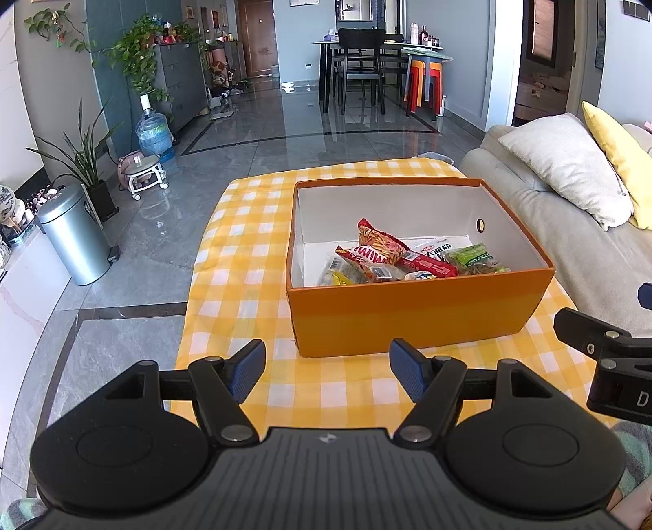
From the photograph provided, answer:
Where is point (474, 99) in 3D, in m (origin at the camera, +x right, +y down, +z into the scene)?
(1.228, -1.439, 2.022)

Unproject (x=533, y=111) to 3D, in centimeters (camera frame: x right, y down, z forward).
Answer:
(227.9, -177.5, 242.9)

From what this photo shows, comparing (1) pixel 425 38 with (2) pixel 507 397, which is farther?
(1) pixel 425 38

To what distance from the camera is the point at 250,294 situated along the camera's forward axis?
42.0 cm

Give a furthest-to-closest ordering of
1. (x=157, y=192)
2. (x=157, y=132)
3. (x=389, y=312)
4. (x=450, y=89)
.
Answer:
(x=450, y=89) > (x=157, y=132) > (x=157, y=192) > (x=389, y=312)

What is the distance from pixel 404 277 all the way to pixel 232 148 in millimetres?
2092

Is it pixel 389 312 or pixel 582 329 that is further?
pixel 389 312

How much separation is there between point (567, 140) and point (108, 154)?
101.93 inches

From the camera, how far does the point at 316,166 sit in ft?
5.66

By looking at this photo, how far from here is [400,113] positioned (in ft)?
8.58

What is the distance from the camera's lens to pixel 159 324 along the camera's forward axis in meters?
0.89

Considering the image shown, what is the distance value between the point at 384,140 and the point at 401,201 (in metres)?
1.84

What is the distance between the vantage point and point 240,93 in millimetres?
3966

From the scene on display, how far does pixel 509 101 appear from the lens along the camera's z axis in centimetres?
179.1

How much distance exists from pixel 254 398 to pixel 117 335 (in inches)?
33.66

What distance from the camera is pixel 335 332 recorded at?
0.31 metres

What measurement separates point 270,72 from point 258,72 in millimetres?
234

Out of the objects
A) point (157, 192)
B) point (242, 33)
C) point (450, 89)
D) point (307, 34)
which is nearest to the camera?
point (157, 192)

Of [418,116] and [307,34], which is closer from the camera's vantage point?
[418,116]

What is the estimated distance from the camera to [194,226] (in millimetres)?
1307

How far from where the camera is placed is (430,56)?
2.03 m

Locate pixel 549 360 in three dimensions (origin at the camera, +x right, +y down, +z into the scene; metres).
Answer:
(0.289, 0.114, 0.306)

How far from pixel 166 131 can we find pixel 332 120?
1.42 meters
